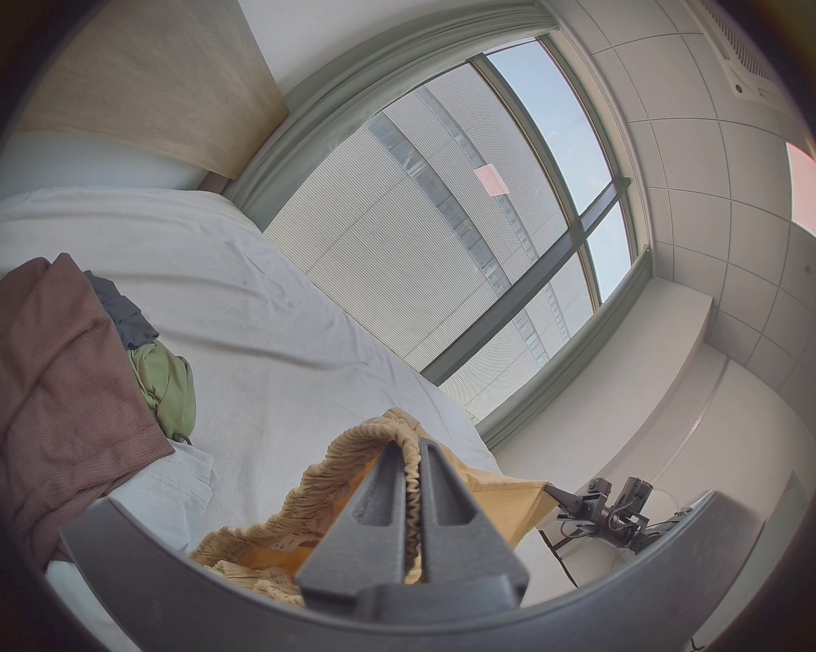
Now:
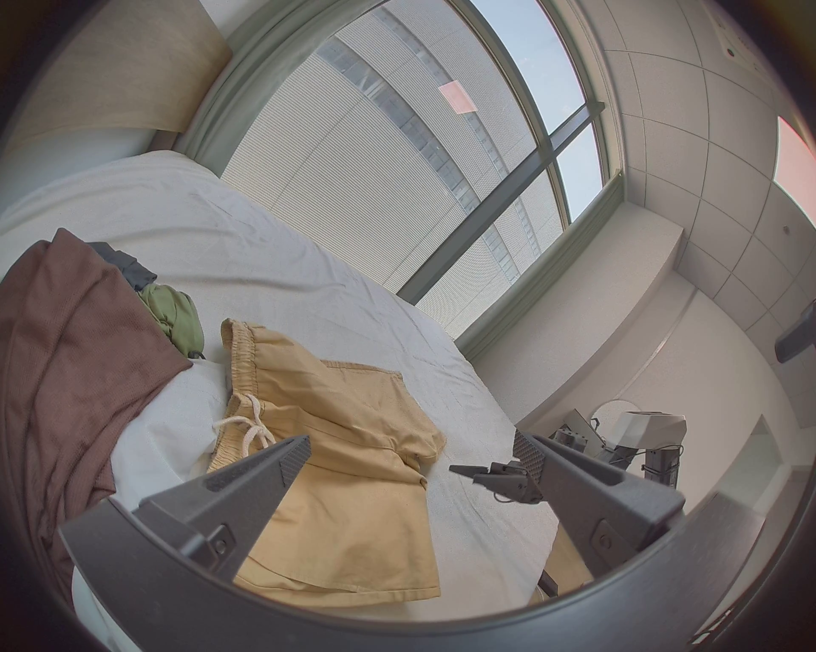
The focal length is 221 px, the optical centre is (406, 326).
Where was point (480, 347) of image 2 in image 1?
[505, 433]
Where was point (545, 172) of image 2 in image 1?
[576, 254]
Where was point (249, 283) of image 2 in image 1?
[264, 355]
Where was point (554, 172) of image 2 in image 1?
[585, 253]
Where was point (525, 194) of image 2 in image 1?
[555, 277]
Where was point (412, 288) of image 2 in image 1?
[438, 368]
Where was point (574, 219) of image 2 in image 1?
[604, 300]
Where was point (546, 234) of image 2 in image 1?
[576, 317]
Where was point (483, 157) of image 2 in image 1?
[512, 237]
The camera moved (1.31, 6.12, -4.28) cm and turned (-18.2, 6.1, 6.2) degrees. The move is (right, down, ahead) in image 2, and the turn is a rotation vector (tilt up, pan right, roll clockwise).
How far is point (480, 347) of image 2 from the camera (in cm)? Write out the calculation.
In image 1: (505, 433)
Lens distortion: too large to triangulate
Estimated depth ≈ 214.3 cm
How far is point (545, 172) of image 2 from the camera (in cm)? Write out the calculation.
In image 1: (576, 254)
Lens distortion: too large to triangulate
Estimated depth ≈ 138.5 cm
